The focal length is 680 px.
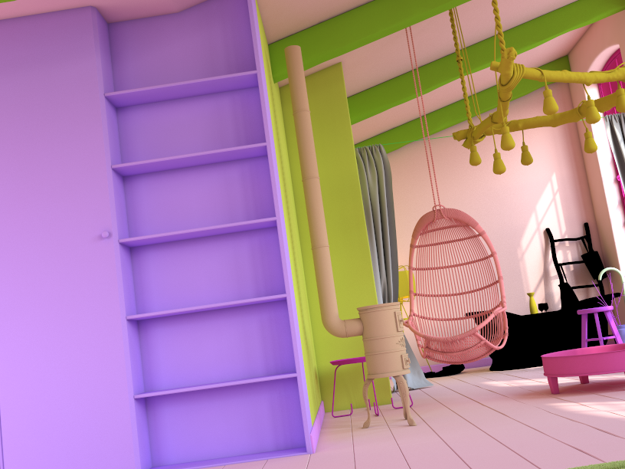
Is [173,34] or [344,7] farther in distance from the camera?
[344,7]

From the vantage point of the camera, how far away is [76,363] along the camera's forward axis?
13.2 ft

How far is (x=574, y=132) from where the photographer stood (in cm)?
966

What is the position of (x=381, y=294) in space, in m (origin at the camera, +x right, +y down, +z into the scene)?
(0.76, 0.66, 7.47)

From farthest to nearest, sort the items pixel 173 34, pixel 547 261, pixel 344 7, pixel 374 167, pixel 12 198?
pixel 547 261 → pixel 374 167 → pixel 344 7 → pixel 173 34 → pixel 12 198

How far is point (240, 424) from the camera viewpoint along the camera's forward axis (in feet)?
13.7

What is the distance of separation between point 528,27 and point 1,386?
644 cm

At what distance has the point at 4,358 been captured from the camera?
4034mm

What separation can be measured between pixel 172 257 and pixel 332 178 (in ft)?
7.90

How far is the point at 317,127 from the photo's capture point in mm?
6464

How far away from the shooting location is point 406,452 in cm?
354

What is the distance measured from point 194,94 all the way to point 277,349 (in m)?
1.75

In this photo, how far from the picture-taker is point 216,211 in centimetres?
438

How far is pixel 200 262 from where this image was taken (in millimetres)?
4328

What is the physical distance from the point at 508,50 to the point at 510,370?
457 centimetres

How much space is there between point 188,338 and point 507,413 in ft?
6.99

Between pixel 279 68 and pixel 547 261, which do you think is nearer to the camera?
pixel 279 68

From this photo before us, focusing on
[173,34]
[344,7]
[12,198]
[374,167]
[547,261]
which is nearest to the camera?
[12,198]

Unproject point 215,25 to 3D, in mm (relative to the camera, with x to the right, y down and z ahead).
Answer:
(-649, -1397, 4567)

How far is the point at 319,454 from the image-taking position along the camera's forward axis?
12.6 feet

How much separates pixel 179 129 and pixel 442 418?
263cm

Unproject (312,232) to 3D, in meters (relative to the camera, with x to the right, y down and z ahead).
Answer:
(0.00, -0.01, 4.85)

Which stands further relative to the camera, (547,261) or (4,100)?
(547,261)
